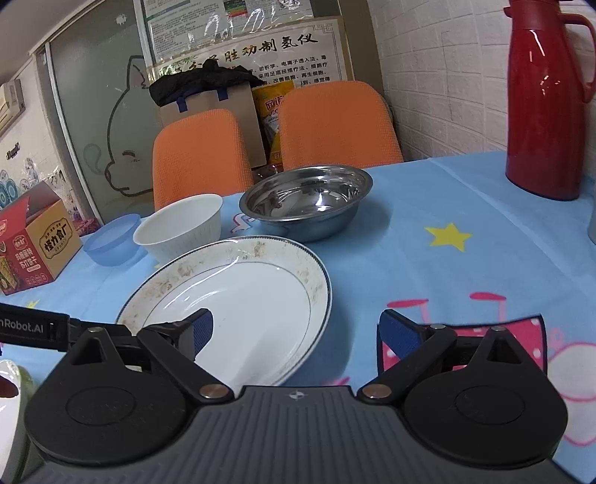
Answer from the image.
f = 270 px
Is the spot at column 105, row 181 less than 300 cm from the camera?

yep

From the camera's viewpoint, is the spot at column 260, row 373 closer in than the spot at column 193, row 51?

yep

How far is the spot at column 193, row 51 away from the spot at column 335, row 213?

126.4 cm

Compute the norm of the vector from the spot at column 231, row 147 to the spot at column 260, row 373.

73.8 cm

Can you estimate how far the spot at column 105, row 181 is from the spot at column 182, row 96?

83.0 cm

